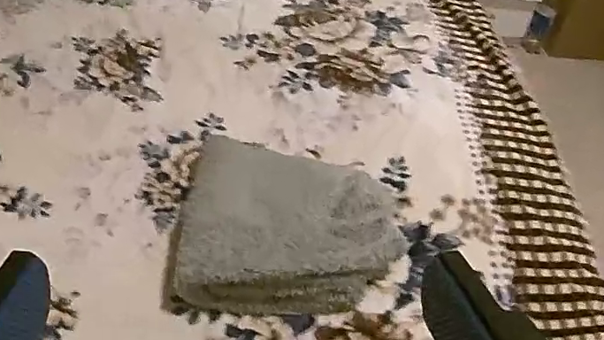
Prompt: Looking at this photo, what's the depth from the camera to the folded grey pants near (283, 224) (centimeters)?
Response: 71.2 centimeters, roughly.

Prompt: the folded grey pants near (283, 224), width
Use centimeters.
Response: Close to 31.6 centimeters.

